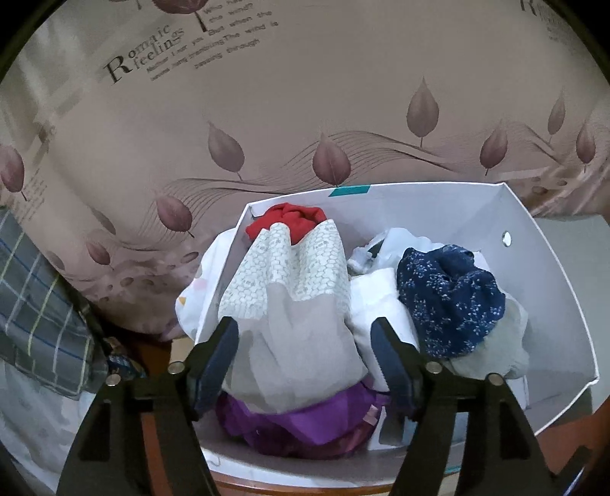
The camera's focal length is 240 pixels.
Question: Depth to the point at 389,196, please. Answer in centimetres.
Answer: 21.5 centimetres, roughly.

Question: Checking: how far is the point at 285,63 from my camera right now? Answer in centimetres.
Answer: Maybe 20.7 centimetres.

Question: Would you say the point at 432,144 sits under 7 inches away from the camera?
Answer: Nope

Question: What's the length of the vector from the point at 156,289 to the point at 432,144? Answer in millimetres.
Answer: It's about 680 millimetres.

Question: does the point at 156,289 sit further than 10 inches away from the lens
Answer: Yep

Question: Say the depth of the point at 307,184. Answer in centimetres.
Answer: 37.1 centimetres or so.

